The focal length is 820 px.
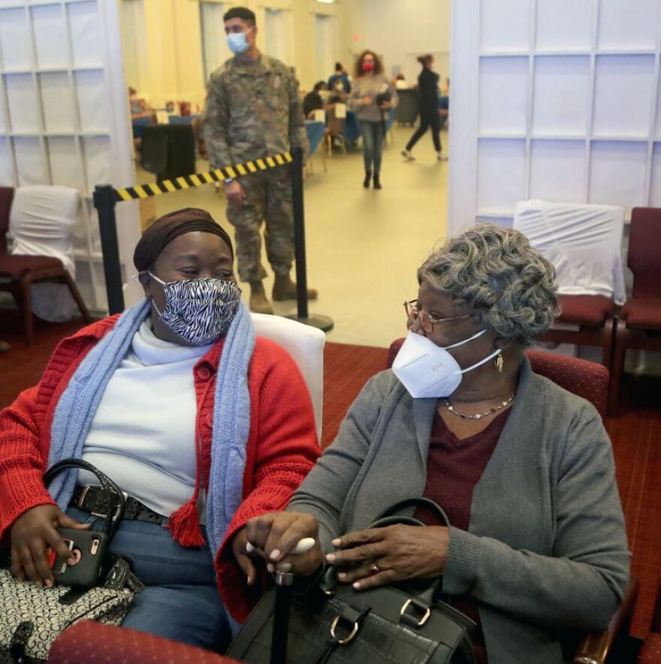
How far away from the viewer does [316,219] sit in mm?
8039

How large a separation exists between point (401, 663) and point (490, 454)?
463mm

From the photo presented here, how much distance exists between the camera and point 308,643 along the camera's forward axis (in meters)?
1.30

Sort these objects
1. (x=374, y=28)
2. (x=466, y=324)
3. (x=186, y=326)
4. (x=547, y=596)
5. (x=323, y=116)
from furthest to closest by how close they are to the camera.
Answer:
(x=374, y=28)
(x=323, y=116)
(x=186, y=326)
(x=466, y=324)
(x=547, y=596)

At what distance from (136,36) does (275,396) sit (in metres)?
11.6

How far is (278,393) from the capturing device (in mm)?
1791

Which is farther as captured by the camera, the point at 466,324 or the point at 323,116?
the point at 323,116

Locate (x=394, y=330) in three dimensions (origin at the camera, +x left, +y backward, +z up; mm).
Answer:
(-370, -4723, 11)

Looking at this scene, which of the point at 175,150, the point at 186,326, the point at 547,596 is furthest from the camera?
the point at 175,150

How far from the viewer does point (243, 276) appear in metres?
5.16

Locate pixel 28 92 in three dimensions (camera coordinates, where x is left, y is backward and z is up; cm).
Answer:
(184, -500, 146)

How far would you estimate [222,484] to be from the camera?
1.69m

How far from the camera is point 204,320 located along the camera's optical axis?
73.2 inches

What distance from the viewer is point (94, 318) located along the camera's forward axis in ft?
16.9

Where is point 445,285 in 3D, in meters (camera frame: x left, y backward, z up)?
(-0.22, -1.56, 0.09)

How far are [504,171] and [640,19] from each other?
873 mm

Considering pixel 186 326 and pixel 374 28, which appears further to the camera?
pixel 374 28

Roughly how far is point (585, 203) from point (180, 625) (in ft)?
9.69

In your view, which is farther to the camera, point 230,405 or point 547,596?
point 230,405

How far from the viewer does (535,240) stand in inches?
149

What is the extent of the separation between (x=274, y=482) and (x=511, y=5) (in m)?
2.88

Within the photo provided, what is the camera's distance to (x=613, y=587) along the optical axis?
52.9 inches

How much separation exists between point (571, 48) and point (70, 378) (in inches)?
111
